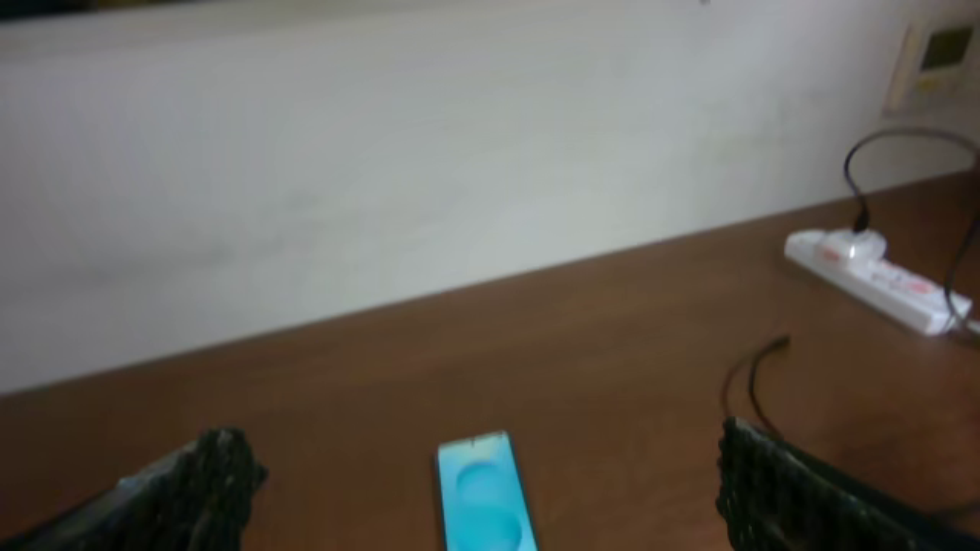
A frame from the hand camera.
Before approaching the phone, the arm must first move 1 cm left and 28 cm down.
Ignoring sideways offset, the phone is ahead of the fingertips along the tool axis by 21 cm.
